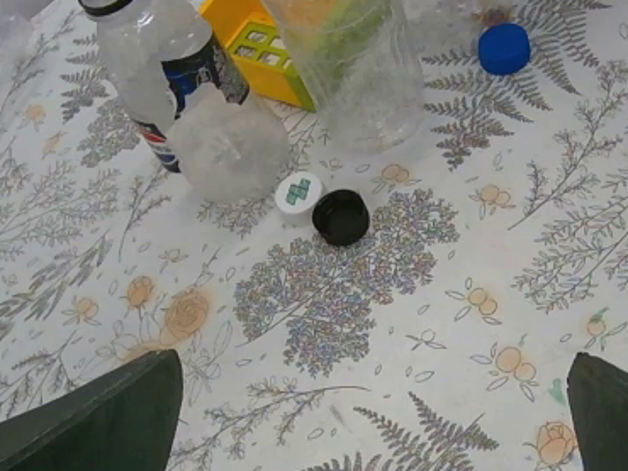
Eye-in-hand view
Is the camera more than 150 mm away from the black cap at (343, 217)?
Yes.
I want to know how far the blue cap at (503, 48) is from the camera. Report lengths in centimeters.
38.6 cm.
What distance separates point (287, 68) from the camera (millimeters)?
456 mm.
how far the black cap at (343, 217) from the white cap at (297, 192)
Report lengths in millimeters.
31 mm.
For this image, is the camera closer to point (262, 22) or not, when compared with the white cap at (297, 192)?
No.
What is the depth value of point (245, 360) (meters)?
0.355 m.
